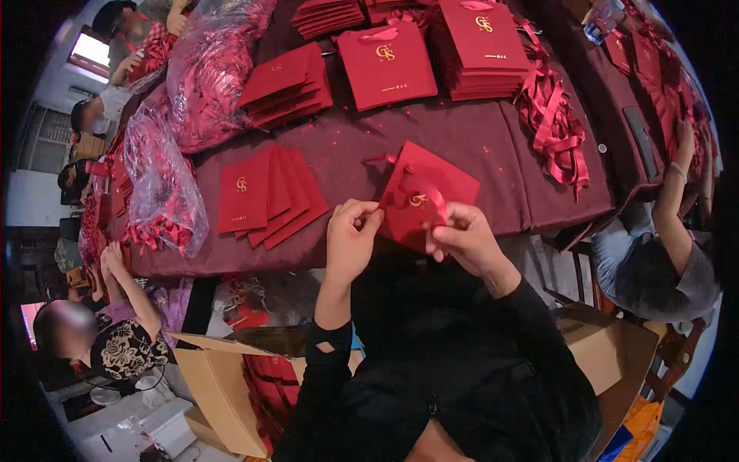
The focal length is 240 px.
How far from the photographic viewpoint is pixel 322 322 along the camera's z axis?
322mm

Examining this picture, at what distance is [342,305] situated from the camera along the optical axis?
0.321m

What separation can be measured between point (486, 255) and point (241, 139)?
0.505m

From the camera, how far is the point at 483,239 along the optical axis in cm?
26.1

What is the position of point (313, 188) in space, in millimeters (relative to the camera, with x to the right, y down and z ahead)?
(-93, -72, 386)

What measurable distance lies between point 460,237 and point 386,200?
0.394 feet

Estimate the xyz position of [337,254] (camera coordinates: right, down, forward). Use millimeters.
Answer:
(-39, 27, 288)

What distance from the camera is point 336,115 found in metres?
0.388

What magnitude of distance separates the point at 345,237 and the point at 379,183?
130 mm

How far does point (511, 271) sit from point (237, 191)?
0.481 m

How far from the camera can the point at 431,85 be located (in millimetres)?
336

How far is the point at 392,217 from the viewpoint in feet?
1.084

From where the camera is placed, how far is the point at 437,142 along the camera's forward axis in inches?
14.17

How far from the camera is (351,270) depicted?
0.293 meters

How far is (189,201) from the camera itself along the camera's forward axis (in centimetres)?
34.7

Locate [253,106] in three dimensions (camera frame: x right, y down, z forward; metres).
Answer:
(-0.216, -0.235, 0.359)

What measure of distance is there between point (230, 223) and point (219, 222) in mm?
38

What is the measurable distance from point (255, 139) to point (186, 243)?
27.6 cm
